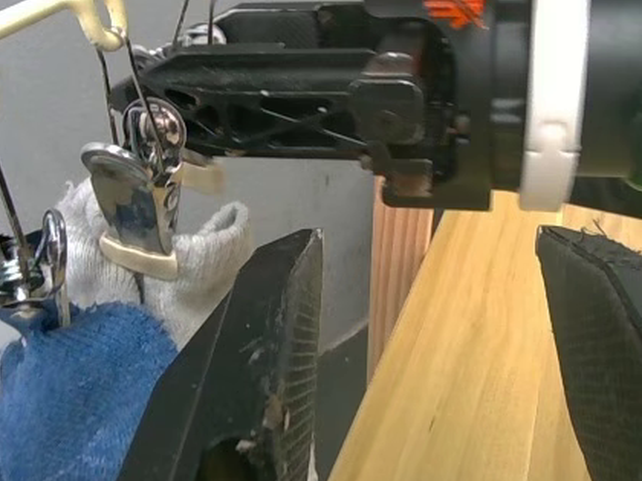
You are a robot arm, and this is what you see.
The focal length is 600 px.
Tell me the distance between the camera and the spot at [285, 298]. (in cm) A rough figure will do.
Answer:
8
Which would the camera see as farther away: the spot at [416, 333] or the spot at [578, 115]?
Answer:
spot at [416, 333]
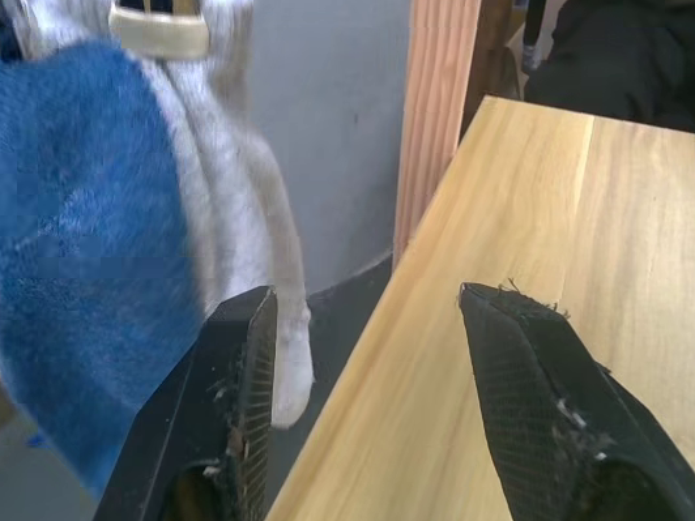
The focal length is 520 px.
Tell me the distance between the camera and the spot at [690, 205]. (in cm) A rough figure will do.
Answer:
39
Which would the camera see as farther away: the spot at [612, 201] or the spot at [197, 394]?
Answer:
spot at [612, 201]
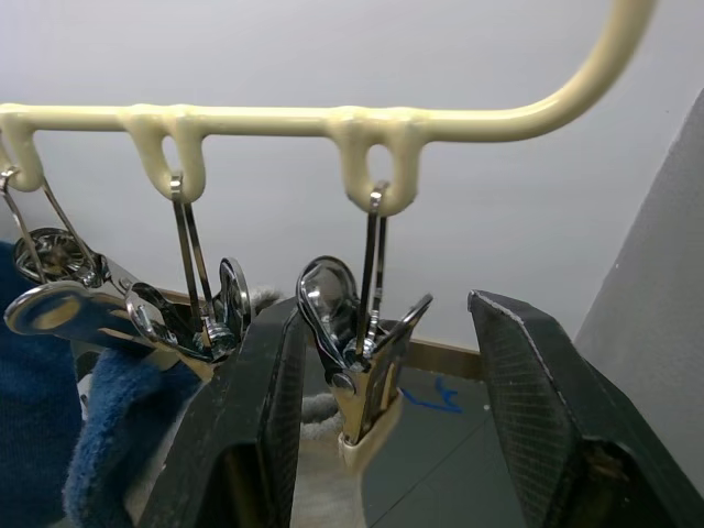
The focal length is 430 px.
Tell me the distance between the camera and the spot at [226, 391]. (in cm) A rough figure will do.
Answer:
7
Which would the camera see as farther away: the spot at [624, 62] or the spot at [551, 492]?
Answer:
spot at [624, 62]
